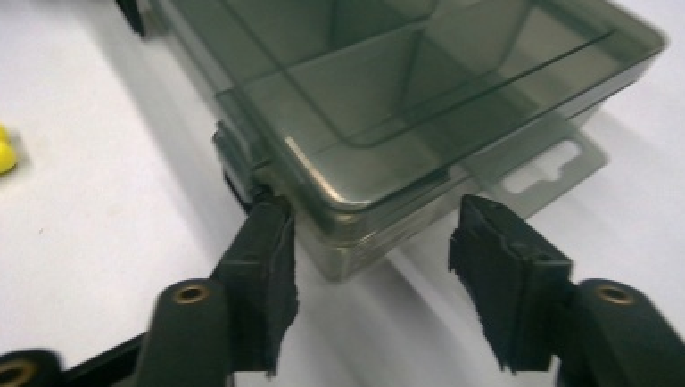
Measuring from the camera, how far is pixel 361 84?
10.7cm

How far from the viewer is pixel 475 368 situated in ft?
0.363

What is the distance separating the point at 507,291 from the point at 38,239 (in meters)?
0.136

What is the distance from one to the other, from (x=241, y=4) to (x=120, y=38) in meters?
0.089

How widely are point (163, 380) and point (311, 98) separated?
2.90 inches

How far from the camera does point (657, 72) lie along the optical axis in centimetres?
19.9

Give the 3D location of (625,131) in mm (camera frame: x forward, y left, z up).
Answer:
(173, -127, 28)

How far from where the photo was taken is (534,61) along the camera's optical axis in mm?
122

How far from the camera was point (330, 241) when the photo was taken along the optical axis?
8.2 centimetres

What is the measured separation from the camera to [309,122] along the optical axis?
0.097 m

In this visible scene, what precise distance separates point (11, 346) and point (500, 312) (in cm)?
12.5

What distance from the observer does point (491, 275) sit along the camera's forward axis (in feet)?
0.255

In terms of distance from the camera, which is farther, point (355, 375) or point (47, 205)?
point (47, 205)

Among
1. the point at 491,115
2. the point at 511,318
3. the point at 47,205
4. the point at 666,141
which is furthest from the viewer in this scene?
the point at 666,141

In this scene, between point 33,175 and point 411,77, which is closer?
point 411,77

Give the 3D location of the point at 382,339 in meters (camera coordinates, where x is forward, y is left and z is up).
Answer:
(0.113, -0.012, -0.043)

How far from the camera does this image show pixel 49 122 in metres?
0.148

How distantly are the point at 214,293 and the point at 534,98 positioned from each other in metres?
0.099

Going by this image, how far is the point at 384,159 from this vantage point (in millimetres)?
91

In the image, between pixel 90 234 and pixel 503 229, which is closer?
pixel 503 229

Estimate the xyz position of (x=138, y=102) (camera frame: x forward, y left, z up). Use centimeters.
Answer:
(15.7, 8.3, 3.7)

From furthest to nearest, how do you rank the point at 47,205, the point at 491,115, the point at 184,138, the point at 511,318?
the point at 184,138, the point at 47,205, the point at 491,115, the point at 511,318

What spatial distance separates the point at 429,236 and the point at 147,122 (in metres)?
0.116
